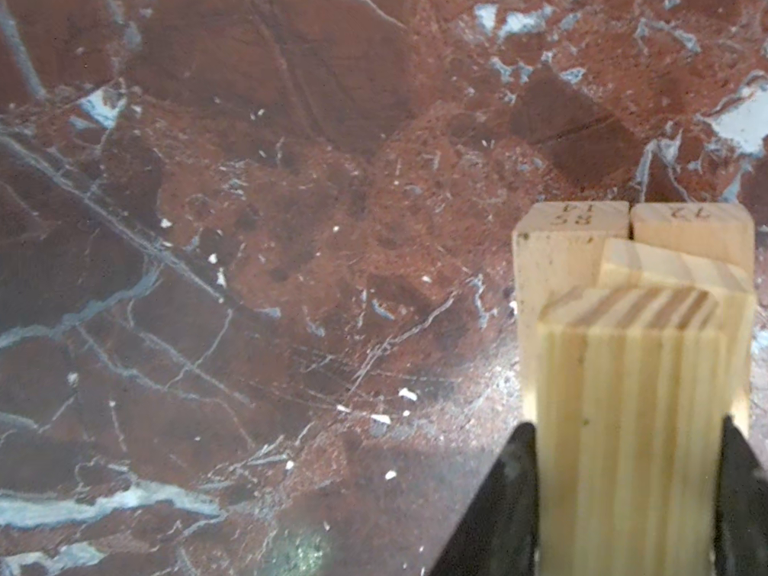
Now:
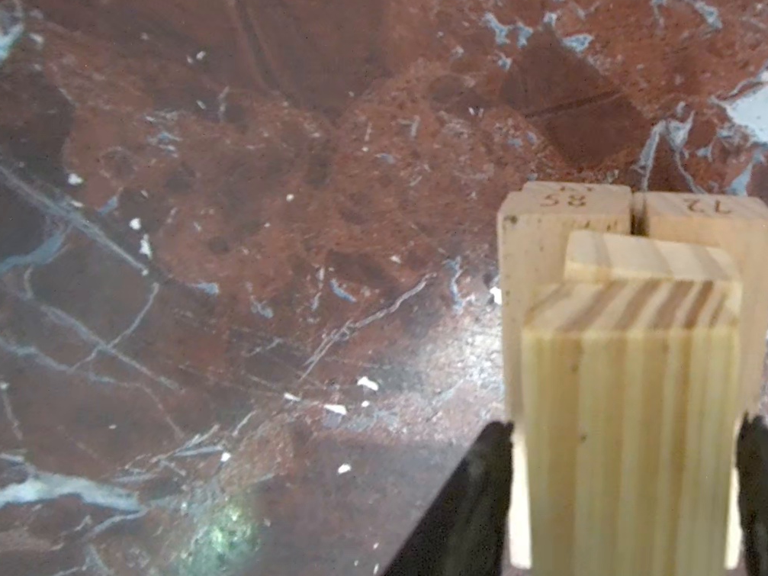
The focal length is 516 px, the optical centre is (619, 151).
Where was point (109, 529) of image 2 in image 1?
[196, 532]
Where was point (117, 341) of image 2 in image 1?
[200, 362]
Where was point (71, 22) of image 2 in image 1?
[162, 93]
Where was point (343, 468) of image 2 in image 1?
[390, 474]
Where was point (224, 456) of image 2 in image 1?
[289, 464]
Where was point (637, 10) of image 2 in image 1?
[622, 42]
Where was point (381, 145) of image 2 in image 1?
[410, 178]
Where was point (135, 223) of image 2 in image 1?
[212, 258]
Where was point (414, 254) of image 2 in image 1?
[442, 274]
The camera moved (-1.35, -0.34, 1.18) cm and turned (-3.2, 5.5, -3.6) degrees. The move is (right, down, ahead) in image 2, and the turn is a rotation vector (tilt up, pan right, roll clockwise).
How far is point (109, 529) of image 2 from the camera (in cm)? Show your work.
In image 1: (196, 532)
Lens distortion: small, but non-square pixels can throw off triangulation
Depth: about 14.1 cm
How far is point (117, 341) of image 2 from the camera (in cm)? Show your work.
In image 1: (200, 362)
Lens distortion: small, but non-square pixels can throw off triangulation
Depth: about 12.9 cm
